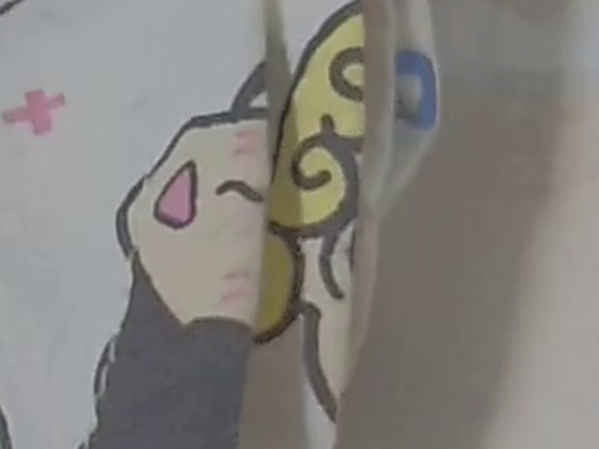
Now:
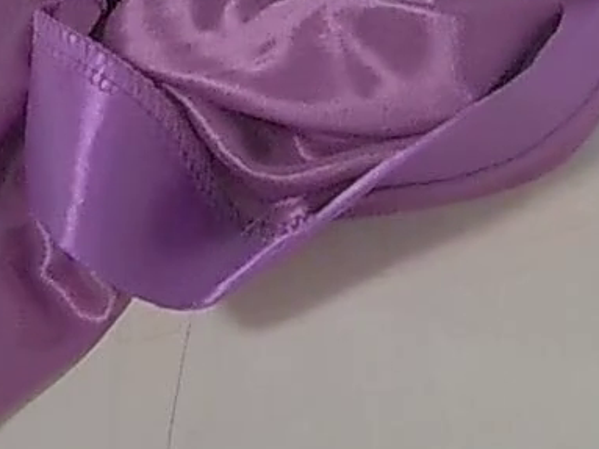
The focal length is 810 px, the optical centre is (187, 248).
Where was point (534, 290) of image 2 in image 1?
out of view
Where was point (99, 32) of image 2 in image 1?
out of view
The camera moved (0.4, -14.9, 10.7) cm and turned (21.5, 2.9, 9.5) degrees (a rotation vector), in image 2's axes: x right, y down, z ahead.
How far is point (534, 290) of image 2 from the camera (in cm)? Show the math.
In image 1: out of view, so can't triangulate
Estimated depth ~ 13.8 cm
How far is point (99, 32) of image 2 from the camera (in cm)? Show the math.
In image 1: out of view, so can't triangulate
Estimated depth ~ 19.8 cm
